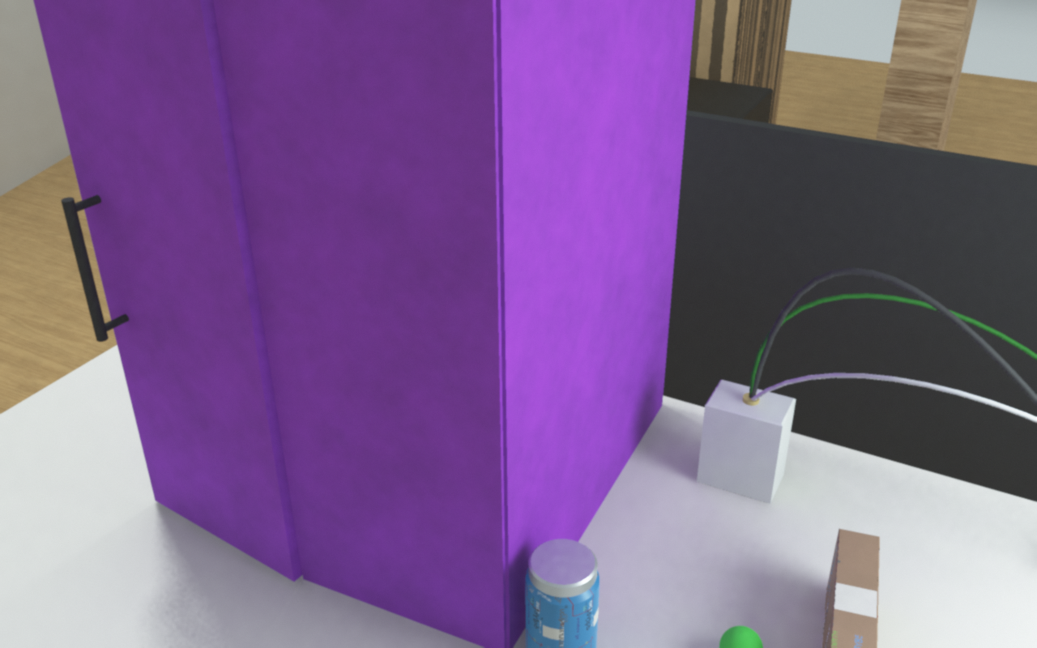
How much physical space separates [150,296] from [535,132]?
1.430 ft

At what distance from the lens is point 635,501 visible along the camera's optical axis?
113.9 cm

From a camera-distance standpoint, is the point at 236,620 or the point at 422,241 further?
the point at 236,620

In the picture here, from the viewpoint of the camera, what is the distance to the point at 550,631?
0.89m

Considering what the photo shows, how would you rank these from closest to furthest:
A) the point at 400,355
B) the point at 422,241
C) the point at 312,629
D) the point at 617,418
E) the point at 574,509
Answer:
the point at 422,241 < the point at 400,355 < the point at 312,629 < the point at 574,509 < the point at 617,418

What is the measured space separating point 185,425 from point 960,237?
0.97 metres

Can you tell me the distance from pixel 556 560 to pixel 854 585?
27.3 cm

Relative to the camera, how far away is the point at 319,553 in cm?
100.4

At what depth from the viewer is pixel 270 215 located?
818mm

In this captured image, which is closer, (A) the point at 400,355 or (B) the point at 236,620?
(A) the point at 400,355

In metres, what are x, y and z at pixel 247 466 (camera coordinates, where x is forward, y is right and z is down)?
(0.985, -0.265, 0.139)

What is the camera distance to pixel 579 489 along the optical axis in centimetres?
104.5

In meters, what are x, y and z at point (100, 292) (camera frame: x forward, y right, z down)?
(3.020, -1.255, -0.096)

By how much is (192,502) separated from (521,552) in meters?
0.39

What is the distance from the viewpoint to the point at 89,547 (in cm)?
108.0

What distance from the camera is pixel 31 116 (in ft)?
12.35

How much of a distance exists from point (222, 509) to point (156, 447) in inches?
4.08

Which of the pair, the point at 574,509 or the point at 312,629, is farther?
the point at 574,509

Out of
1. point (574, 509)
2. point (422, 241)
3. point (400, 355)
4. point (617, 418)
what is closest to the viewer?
point (422, 241)

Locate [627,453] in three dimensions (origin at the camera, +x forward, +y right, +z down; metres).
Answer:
(1.192, 0.129, 0.153)

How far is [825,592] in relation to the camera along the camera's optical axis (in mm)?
1017

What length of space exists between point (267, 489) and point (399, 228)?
0.35 metres

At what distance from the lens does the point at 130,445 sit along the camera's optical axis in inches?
48.61
